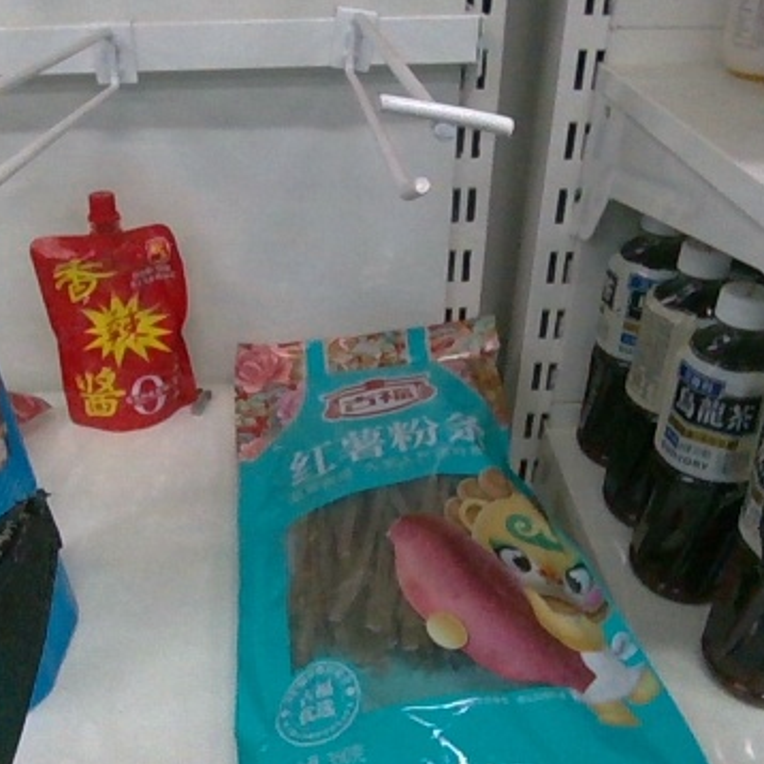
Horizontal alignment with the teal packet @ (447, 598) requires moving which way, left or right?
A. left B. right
B
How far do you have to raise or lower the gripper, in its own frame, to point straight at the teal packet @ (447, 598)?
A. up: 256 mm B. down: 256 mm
B
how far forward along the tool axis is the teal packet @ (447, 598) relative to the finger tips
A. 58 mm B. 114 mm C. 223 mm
C
